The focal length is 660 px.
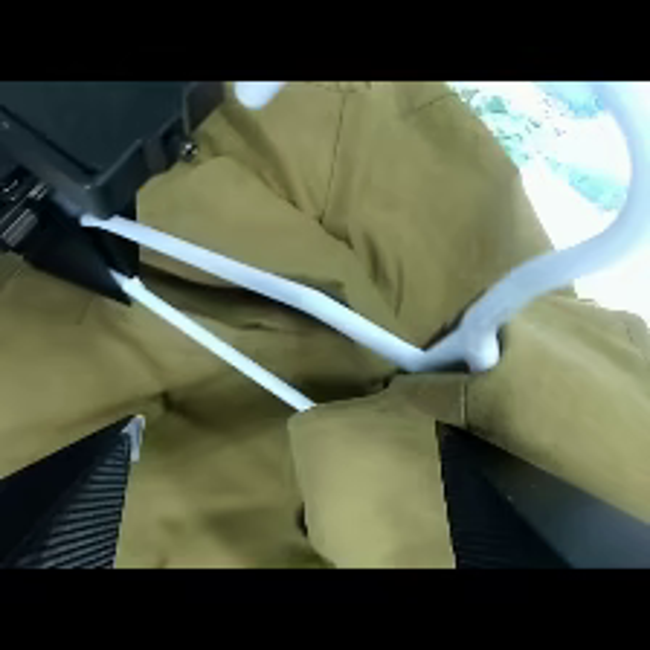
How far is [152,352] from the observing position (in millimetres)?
386

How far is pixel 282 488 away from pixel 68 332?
0.508 feet

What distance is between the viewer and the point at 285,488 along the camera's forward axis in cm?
37.2

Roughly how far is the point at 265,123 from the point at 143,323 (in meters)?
0.133

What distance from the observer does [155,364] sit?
386mm

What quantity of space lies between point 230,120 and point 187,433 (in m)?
0.180

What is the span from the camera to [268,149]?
377mm

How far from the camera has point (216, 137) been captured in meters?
0.377

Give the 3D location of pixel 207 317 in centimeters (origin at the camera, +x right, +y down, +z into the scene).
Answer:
(-4.2, -2.4, 37.7)

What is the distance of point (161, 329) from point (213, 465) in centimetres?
8.3

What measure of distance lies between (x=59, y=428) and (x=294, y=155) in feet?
0.681

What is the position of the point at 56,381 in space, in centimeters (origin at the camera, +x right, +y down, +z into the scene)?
(-13.1, 1.2, 38.6)

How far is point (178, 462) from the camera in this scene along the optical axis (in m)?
0.375

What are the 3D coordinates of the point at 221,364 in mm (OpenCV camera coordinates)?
(-34, 2, 379)

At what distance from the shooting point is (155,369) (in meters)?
0.386

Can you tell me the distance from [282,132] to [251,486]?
20.0 centimetres

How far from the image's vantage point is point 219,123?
37.7 cm

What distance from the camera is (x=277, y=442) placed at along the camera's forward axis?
377 millimetres
